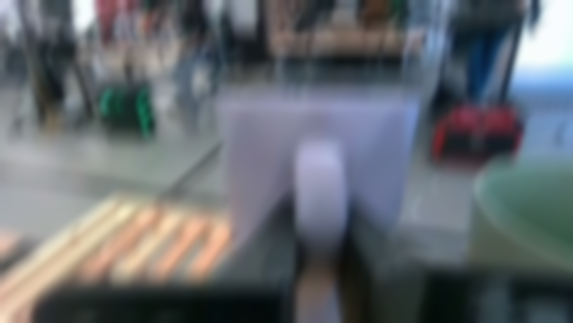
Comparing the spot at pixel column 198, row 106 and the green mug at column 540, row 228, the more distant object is the spot at pixel column 198, row 106.
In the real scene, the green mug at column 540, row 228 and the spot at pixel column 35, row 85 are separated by 4.65 m, point to point.
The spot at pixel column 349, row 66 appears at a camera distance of 2.93 m.
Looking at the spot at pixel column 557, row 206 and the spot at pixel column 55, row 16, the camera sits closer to the spot at pixel column 557, row 206.
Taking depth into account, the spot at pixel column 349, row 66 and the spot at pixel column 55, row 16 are 3.30 m apart.
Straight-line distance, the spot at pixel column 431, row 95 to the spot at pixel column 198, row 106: 2.43 m.
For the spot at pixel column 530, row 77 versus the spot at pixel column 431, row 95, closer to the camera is the spot at pixel column 431, row 95.
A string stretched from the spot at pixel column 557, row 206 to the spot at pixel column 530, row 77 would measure 5.03 m.
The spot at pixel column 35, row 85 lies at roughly 3.57 m from the camera.
